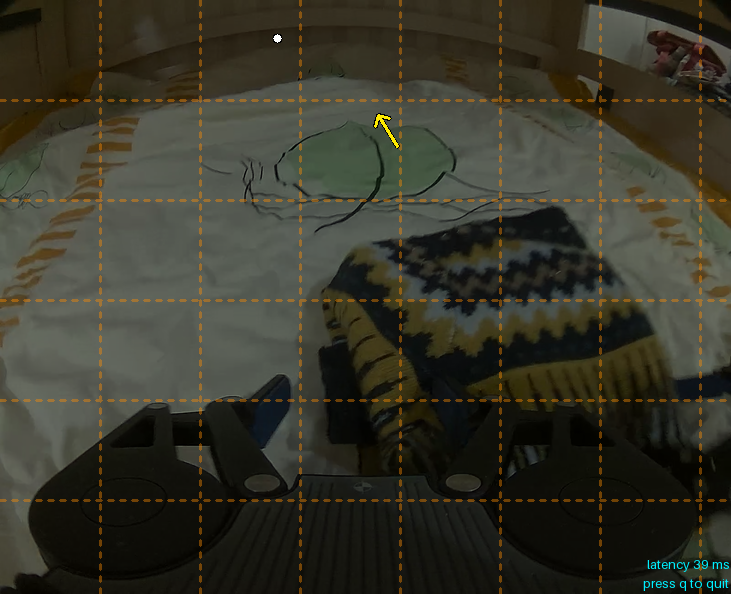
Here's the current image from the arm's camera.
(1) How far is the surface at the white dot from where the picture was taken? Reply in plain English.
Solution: Depth: 31.9 inches.
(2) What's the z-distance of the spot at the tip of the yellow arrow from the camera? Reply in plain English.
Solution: I'd say 20.9 inches.
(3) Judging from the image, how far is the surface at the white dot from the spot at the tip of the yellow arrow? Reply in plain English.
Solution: Close to 26.3 inches.
